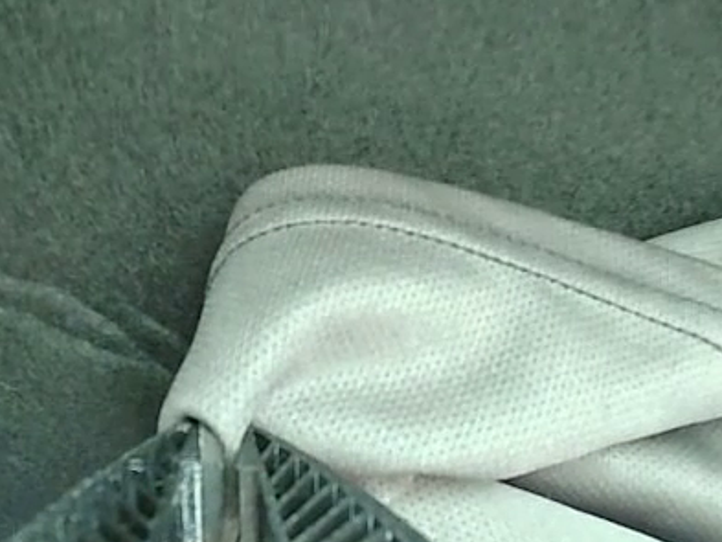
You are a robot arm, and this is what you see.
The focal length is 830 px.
- far object the spot at pixel (17, 419) vs the spot at pixel (223, 469): spot at pixel (17, 419)
- depth reading for the spot at pixel (335, 46) (m): 0.201
- the spot at pixel (8, 432) distance to camera (m): 0.200
